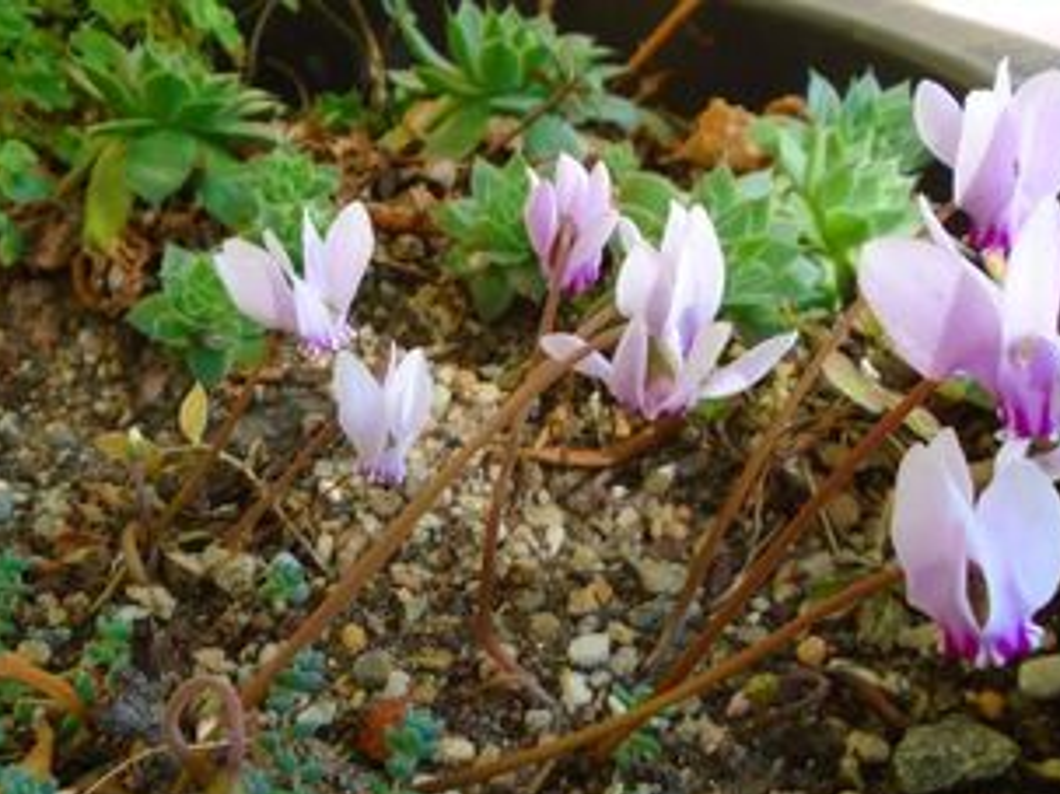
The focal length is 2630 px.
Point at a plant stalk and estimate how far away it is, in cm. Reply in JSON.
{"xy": [407, 522], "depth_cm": 28.4}
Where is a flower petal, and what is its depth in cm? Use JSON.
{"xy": [935, 536], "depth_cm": 24.3}
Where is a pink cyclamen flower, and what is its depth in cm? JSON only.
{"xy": [991, 330], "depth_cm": 24.9}
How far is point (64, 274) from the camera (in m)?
0.420
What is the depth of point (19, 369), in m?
0.400
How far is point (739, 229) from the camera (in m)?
0.355
